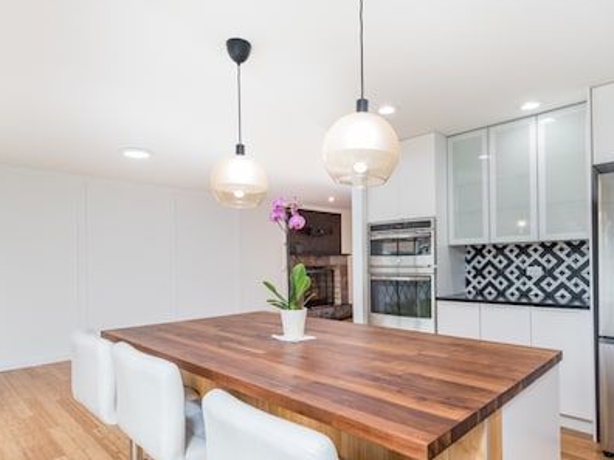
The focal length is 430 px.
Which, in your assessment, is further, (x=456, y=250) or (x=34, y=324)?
(x=34, y=324)

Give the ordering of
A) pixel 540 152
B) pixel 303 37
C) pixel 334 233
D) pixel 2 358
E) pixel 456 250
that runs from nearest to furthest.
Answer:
1. pixel 303 37
2. pixel 540 152
3. pixel 456 250
4. pixel 2 358
5. pixel 334 233

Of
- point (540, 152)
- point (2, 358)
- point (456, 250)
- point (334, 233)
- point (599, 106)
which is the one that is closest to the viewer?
point (599, 106)

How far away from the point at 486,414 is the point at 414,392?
0.20m

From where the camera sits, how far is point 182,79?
105 inches

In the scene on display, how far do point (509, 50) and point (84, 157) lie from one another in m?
3.95

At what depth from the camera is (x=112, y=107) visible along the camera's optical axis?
310 cm

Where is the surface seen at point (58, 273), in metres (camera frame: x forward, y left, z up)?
(5.07, 2.93, -0.53)

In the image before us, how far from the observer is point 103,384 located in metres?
1.78

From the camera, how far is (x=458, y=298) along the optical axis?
3471mm

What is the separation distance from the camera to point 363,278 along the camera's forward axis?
3977 mm

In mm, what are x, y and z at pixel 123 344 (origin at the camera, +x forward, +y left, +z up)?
(1679, 727, -460)

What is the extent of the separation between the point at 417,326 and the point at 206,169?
2.97 m

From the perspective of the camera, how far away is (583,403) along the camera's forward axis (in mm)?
2758

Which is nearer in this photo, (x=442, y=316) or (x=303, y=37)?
(x=303, y=37)

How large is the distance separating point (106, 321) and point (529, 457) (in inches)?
207

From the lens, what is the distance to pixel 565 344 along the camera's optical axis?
112 inches

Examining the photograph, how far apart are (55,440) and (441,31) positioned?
3.52 metres

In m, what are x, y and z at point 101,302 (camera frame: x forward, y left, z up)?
(5.40, 2.59, -0.94)

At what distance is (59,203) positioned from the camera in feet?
16.9

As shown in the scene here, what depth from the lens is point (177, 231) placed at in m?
6.22

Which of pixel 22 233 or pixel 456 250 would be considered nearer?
pixel 456 250

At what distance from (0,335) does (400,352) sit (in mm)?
4770
